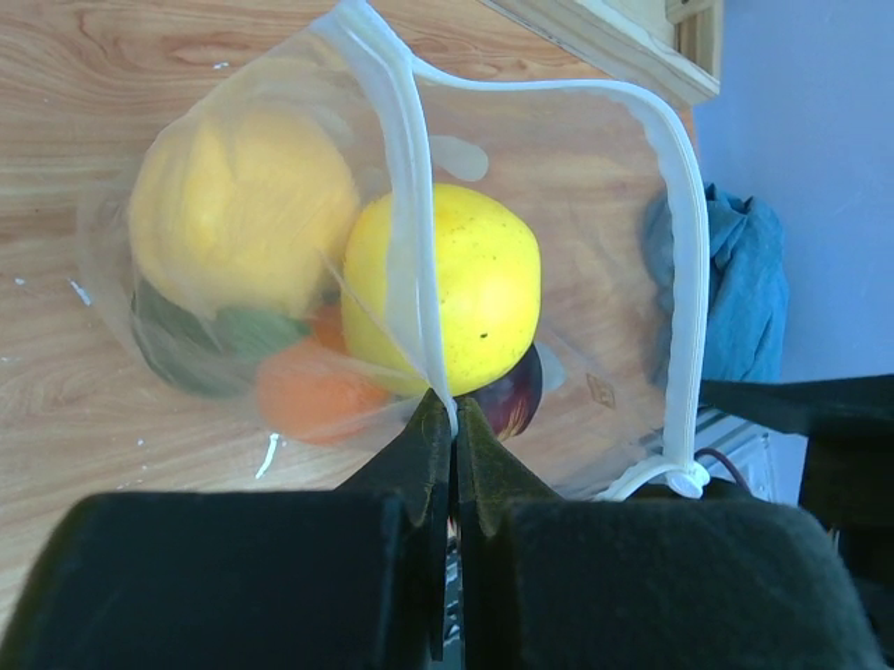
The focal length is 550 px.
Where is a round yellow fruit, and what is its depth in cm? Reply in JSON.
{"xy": [243, 198], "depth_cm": 18.5}
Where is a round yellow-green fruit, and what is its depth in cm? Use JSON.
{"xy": [485, 247], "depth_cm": 17.2}
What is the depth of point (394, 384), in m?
0.17
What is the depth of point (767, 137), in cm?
62.2
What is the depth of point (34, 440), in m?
0.28
